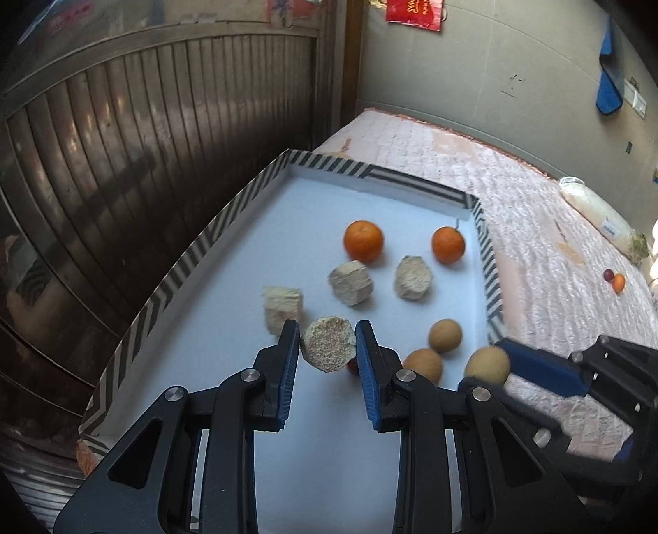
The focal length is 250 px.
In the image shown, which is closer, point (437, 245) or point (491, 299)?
point (491, 299)

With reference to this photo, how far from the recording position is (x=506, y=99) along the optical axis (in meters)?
0.482

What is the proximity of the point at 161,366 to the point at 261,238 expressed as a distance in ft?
0.452

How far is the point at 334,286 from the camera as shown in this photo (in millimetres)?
179

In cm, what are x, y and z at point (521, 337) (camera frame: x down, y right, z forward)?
(5.9, 17.0, 16.5)

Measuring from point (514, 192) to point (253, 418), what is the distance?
0.472 m

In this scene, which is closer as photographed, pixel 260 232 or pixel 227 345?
pixel 227 345

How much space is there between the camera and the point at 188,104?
0.744 ft

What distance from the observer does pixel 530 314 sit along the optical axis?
7.06 inches

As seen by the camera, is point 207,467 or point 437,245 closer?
point 207,467

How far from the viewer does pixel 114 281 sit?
20.6 centimetres

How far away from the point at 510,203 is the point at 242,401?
1.356 ft

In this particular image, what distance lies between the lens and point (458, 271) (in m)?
0.206

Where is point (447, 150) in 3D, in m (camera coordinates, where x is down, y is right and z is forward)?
(-0.223, 0.231, 0.402)

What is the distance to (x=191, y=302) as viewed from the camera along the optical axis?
6.79 inches

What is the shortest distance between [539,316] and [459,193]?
154mm

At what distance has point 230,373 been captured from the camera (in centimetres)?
14.3

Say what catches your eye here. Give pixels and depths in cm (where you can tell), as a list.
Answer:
- small orange fruit (618, 283)
- pink quilted mattress (534, 229): 26.8 cm
